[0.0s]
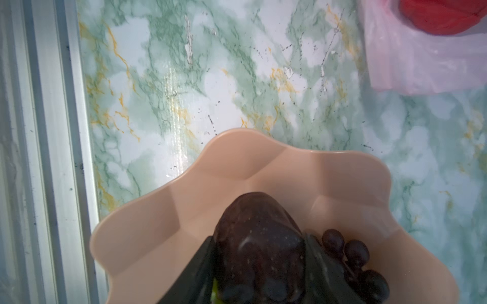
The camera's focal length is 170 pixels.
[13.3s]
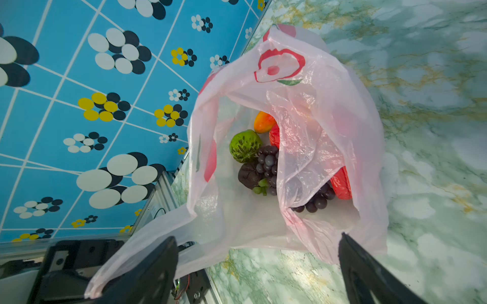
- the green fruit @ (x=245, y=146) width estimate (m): 0.068
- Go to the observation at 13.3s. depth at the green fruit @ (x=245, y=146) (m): 0.349
